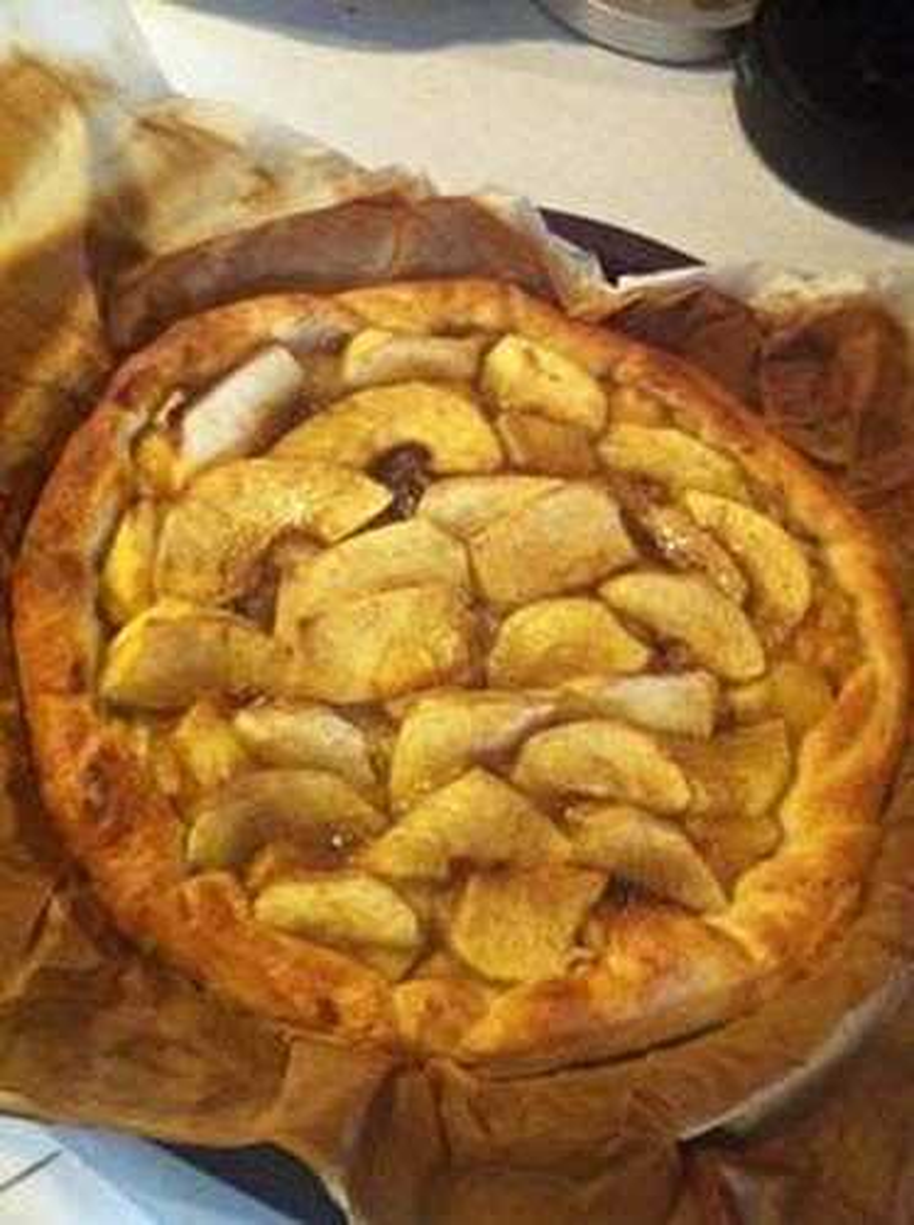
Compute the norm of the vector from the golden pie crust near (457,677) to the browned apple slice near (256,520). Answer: 7.9 centimetres
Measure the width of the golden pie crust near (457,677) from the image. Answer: 25.6 centimetres
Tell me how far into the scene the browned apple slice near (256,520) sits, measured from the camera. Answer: 90.8 centimetres
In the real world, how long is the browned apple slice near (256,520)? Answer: 6.7 centimetres
